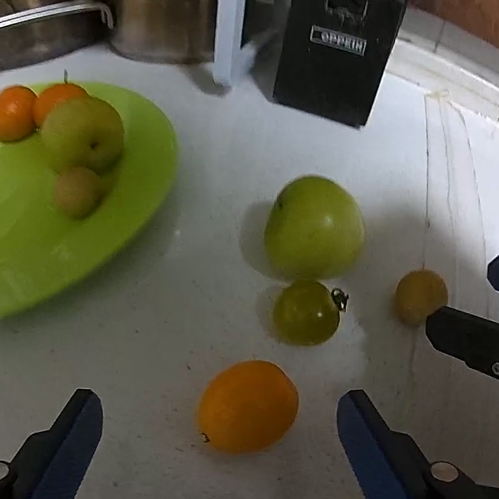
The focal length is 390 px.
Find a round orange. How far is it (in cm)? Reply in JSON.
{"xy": [10, 112], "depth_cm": 21.3}
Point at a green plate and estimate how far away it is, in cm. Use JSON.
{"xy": [6, 248], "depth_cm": 18.3}
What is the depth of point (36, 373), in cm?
15.2
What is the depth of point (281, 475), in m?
0.14
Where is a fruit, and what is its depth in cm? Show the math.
Position in the image: (247, 407)
Edges: (206, 437), (288, 378)
Size in pixels = √((288 - 206)² + (437 - 378)²) = 101 px
Actual size ≈ 3.6 cm
Depth = focal length × actual size / size in pixels = 390 × 3.6 / 101 = 13.9 cm
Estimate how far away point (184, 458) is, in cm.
14.0
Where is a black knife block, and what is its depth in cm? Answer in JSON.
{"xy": [338, 7], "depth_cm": 21.3}
